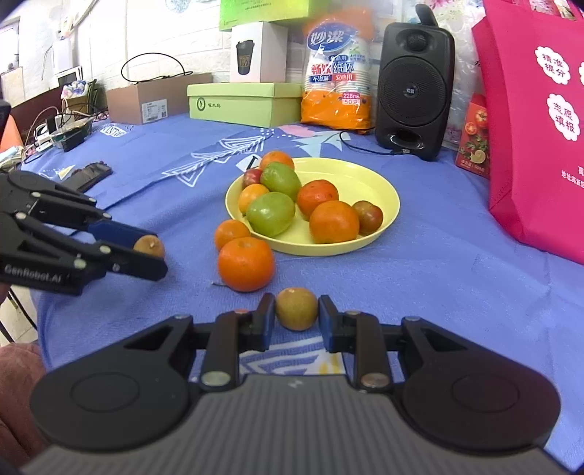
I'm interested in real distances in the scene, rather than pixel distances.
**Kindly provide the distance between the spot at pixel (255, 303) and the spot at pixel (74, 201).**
about 16.3 centimetres

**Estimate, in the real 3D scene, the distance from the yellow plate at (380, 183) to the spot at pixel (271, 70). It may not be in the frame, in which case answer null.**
about 44.0 centimetres

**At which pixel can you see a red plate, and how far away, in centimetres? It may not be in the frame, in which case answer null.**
null

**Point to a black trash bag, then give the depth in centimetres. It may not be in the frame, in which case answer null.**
null

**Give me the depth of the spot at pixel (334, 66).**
about 47.1 centimetres

